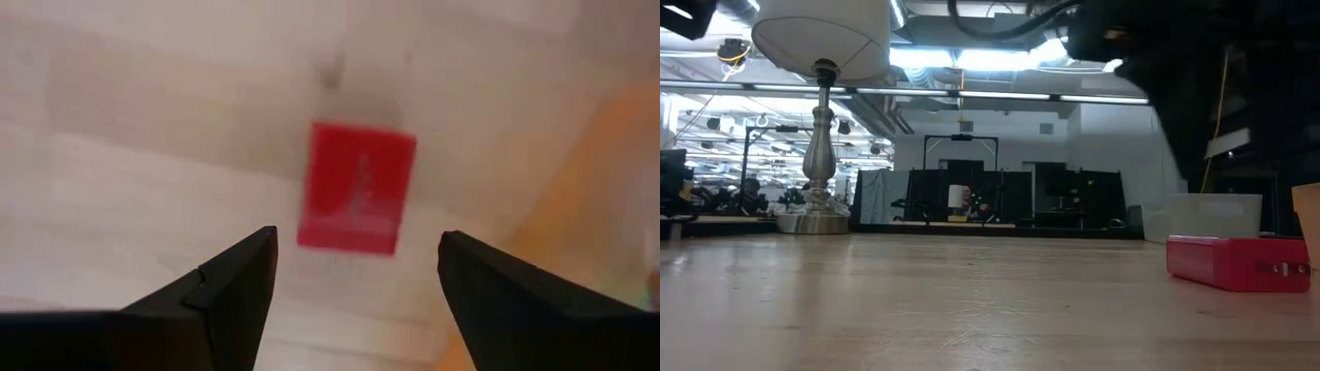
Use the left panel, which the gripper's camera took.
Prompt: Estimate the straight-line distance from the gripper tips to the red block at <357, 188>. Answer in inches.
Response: about 1.4 in

